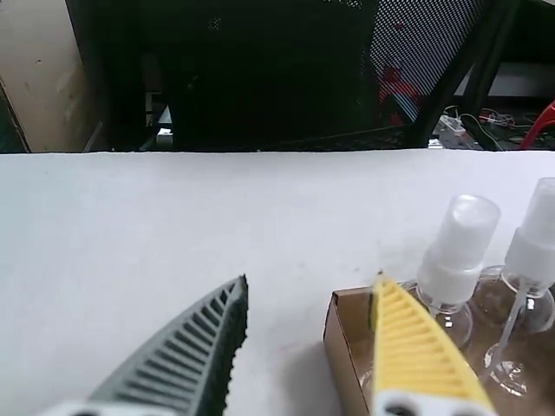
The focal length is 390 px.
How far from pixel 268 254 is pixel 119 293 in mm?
117

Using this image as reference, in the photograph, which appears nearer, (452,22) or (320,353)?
(320,353)

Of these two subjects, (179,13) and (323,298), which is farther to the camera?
(179,13)

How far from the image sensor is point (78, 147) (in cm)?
120.9

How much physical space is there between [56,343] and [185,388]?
0.214 meters

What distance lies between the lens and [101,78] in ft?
4.657

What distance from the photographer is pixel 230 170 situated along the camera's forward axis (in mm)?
412

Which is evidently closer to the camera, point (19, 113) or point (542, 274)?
point (542, 274)

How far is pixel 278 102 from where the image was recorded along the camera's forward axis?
574 millimetres

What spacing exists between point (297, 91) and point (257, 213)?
264 millimetres

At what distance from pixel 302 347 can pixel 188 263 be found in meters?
0.113

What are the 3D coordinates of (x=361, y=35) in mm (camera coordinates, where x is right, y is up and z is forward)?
(103, 215, 485)

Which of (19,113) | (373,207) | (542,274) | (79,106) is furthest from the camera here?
(79,106)

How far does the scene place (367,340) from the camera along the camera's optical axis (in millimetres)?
264

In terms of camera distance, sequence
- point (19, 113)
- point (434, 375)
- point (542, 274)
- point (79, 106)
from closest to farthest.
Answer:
1. point (434, 375)
2. point (542, 274)
3. point (19, 113)
4. point (79, 106)

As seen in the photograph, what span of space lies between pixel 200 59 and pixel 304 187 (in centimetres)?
25.9

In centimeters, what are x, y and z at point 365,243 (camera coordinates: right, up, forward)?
(7.6, -3.0, 34.0)

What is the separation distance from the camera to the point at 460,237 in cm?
15.0

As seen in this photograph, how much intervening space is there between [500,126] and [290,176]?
86.13 inches

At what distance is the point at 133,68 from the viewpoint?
5.772 ft

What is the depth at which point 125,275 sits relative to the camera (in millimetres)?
300

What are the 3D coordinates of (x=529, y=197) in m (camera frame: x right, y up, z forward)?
(0.259, 0.012, 0.405)

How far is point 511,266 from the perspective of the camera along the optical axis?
7.33 inches
